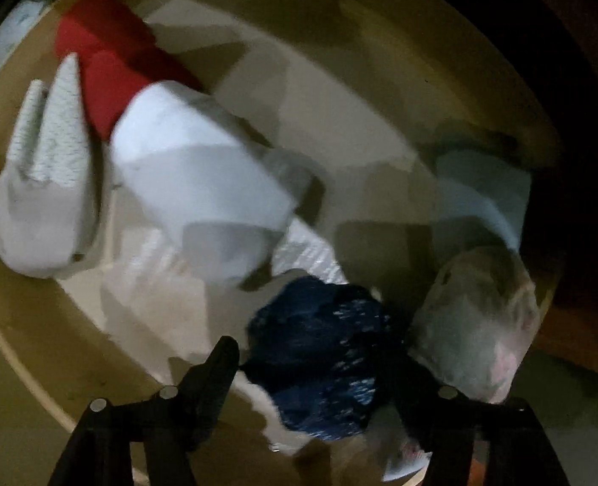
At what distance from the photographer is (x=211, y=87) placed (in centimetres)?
14.1

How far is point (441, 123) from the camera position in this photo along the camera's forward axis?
16.3cm

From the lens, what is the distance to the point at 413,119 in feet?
0.52

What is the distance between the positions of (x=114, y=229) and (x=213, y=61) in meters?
0.13

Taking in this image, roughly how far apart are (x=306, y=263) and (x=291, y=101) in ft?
0.33

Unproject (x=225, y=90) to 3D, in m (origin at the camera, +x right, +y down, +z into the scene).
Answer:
(-0.047, -0.098, 0.142)

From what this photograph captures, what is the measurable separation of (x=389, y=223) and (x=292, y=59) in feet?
0.42

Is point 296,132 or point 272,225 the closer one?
point 272,225

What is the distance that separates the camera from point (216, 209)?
0.341ft

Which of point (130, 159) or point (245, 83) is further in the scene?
point (245, 83)

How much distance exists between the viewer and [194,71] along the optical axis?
0.456 ft

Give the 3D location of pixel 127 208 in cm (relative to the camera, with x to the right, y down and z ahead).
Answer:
(-10.4, -2.3, 13.4)

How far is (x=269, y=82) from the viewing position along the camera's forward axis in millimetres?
145

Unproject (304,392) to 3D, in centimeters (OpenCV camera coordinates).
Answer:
(0.2, 6.5, 10.0)

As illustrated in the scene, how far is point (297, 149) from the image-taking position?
5.85 inches

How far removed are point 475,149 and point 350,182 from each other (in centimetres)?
10.4

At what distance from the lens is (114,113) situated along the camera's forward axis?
0.10m

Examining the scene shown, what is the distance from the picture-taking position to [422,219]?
0.523ft

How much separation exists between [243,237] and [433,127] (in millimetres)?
157

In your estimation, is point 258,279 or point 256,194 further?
point 258,279

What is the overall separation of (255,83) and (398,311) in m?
0.17
